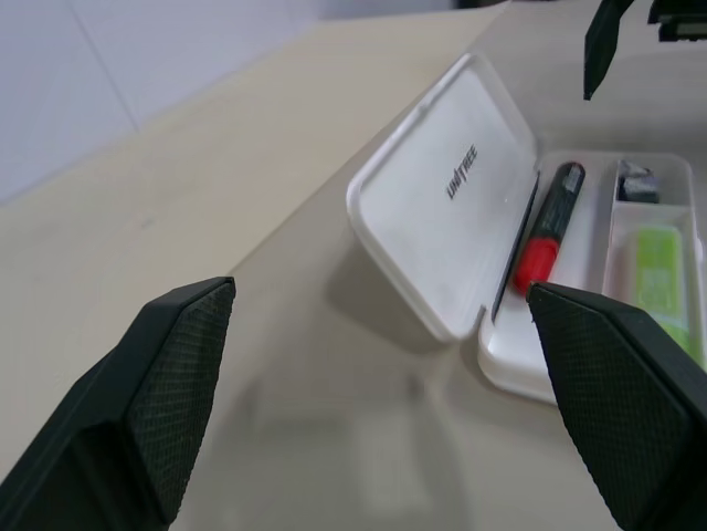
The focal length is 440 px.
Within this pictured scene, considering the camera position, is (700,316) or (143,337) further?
(700,316)

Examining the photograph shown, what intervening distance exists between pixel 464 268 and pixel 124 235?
30.6 cm

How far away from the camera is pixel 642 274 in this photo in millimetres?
209

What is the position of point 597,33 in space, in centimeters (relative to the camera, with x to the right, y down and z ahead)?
(14.9, -14.2, 26.2)

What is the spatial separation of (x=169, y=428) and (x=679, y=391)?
75mm

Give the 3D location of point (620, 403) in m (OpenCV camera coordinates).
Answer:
(0.043, 0.022, 0.070)

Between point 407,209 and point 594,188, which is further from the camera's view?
point 594,188

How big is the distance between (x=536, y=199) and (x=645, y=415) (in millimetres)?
239

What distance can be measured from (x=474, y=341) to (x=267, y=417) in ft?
0.352

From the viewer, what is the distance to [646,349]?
0.067m

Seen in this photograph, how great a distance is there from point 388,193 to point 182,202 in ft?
0.908

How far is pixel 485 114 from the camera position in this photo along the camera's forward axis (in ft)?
0.932

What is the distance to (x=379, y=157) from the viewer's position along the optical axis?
188 millimetres

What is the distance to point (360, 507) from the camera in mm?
168

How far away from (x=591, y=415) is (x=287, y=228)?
0.917 ft

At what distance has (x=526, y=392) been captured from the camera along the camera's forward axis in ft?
0.619

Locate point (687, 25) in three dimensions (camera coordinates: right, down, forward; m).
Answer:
(0.194, -0.140, 0.250)

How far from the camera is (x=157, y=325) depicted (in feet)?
0.236

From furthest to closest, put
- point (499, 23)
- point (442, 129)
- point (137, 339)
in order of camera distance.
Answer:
point (499, 23)
point (442, 129)
point (137, 339)

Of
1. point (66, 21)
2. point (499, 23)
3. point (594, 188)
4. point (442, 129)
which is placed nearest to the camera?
point (442, 129)

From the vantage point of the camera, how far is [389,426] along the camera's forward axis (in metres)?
0.192

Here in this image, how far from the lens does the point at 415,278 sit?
0.604 feet

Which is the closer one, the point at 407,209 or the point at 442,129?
the point at 407,209
